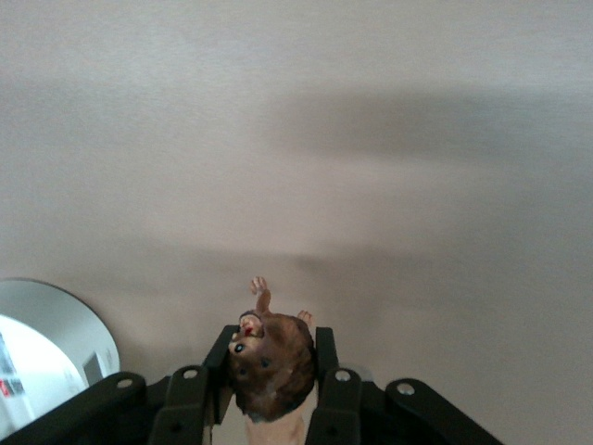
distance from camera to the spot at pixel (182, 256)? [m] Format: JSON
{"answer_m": 0.224}

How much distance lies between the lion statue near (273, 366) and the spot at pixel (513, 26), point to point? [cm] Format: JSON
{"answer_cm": 19.0}

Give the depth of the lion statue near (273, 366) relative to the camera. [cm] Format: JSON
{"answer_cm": 12.1}

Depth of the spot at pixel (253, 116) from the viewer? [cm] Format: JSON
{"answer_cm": 19.3}

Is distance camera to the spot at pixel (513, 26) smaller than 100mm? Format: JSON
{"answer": false}

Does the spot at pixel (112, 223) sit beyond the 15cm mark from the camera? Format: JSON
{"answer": true}

